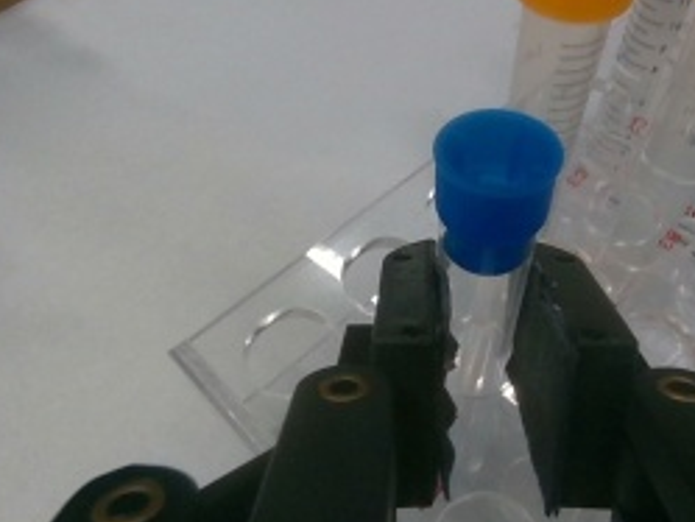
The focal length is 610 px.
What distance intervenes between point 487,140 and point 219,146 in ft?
0.64

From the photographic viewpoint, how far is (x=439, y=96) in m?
0.25

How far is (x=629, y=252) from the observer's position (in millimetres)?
122

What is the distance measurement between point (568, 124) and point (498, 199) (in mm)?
71

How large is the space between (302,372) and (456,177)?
1.80 inches

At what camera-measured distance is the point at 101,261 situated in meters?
0.22

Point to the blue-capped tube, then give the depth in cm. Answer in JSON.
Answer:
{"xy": [495, 202], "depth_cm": 6.2}

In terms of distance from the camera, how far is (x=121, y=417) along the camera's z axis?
7.33 inches

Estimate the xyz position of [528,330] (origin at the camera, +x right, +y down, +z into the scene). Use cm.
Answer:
(2.7, 1.0, 8.6)

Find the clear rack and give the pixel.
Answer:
(288, 347)

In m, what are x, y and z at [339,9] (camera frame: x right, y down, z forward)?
(-0.003, -0.119, 0.290)

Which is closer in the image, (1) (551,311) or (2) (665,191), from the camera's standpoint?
(1) (551,311)

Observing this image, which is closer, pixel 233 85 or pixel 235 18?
pixel 233 85

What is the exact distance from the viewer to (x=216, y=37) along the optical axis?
284 millimetres

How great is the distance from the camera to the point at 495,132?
0.06 m

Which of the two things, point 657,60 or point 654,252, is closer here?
point 654,252

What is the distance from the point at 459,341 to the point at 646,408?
2.9cm

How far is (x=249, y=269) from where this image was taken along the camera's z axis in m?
0.21

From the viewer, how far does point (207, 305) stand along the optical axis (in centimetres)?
20.5
